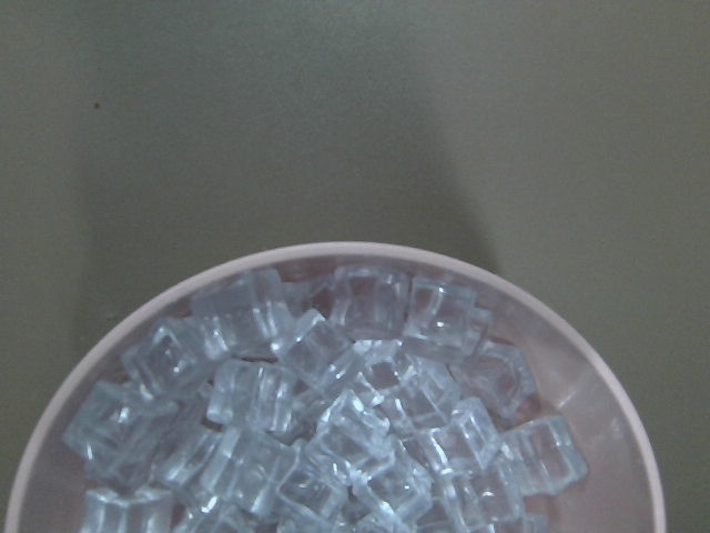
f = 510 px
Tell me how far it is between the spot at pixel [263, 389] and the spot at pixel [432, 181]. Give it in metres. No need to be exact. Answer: about 0.12 m
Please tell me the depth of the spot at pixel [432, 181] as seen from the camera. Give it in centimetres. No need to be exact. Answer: about 24 cm
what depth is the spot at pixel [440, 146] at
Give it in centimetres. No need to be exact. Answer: about 24 cm
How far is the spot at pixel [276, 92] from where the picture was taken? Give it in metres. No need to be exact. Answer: about 0.23 m
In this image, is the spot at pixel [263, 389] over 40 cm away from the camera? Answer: no
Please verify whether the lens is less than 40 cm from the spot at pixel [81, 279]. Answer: yes
